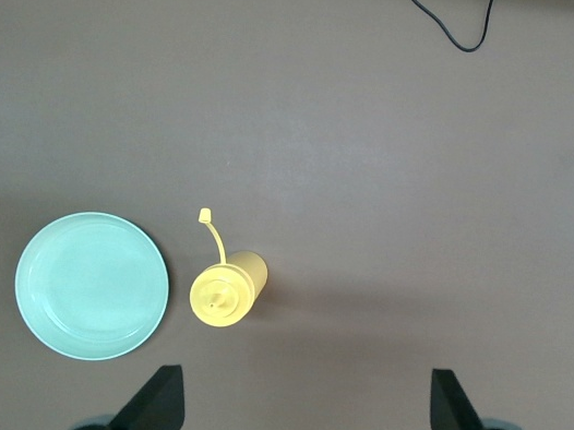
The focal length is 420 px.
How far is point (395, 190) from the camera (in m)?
0.596
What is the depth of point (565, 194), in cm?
60.9
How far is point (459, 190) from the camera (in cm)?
60.1
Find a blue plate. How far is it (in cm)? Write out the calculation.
Pixel: (92, 278)
Edge pixels: (15, 286), (167, 286)
Apparent size = 167 − 15 = 152 px
Physical size ≈ 19.6 cm
Distance = focal length × physical size / apparent size = 420 × 19.6 / 152 = 54.2 cm
